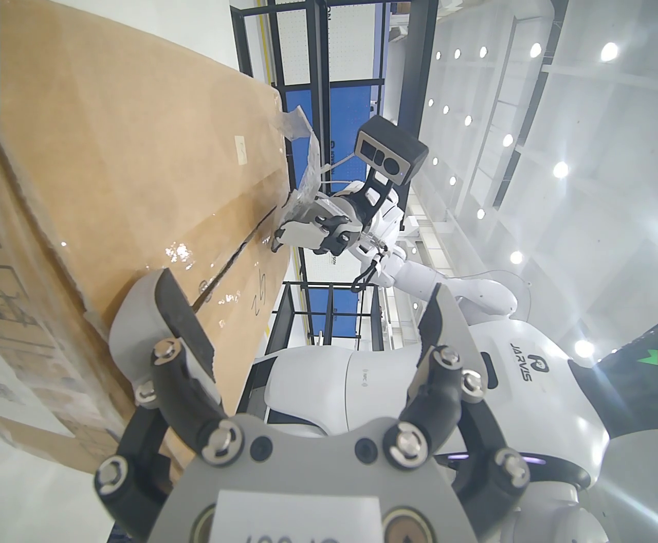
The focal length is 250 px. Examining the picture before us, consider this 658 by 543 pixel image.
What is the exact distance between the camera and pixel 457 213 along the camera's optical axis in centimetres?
498.6

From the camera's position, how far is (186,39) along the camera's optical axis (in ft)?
1.14

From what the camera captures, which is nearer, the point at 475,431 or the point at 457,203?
the point at 475,431

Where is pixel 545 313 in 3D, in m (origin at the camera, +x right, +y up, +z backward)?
(3.434, -0.557, -3.484)

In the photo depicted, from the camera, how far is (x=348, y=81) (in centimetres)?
238.2

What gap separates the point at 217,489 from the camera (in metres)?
0.05

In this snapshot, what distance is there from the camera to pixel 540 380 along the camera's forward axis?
368 mm

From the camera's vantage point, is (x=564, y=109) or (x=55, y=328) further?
(x=564, y=109)

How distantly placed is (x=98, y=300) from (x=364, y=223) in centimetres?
28.6

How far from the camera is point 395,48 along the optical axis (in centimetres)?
248.4

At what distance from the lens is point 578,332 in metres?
3.09

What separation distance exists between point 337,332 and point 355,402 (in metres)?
3.23

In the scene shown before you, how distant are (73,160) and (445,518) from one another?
0.414ft

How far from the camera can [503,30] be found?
134.75 inches

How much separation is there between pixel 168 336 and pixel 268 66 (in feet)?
10.51

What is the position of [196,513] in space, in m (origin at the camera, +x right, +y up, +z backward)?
(-0.024, -0.048, -0.046)

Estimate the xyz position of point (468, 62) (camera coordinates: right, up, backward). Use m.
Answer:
(2.753, 3.819, -4.122)

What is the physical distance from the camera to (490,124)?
4137mm

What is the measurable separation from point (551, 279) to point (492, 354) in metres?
4.56

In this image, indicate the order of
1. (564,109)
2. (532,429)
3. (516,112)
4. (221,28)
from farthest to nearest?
1. (516,112)
2. (564,109)
3. (221,28)
4. (532,429)

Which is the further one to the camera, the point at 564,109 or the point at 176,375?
the point at 564,109

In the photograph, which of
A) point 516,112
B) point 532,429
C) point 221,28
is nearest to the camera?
point 532,429

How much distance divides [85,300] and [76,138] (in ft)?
0.16
